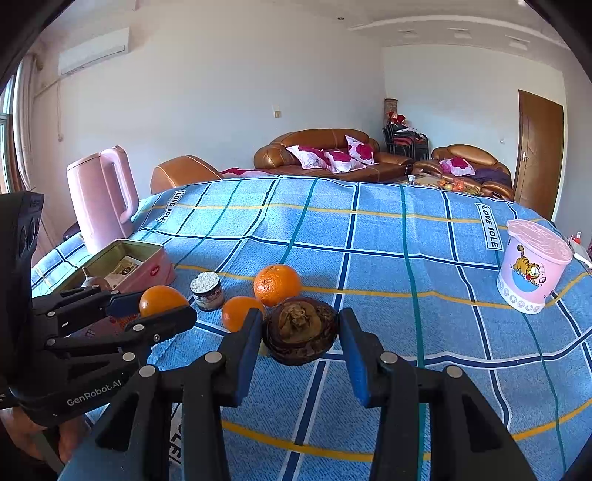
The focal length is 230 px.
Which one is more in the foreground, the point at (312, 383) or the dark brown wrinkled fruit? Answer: The dark brown wrinkled fruit, it seems.
